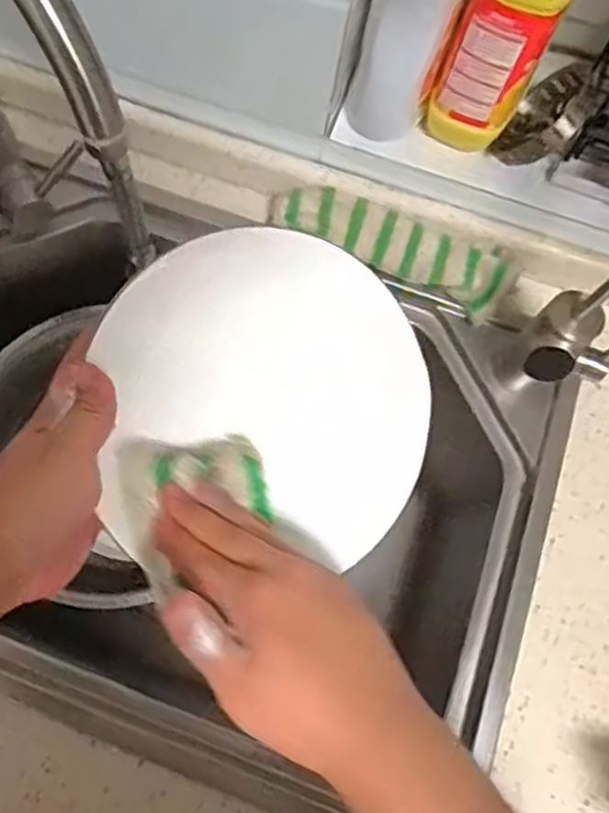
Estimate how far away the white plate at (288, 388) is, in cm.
39.1
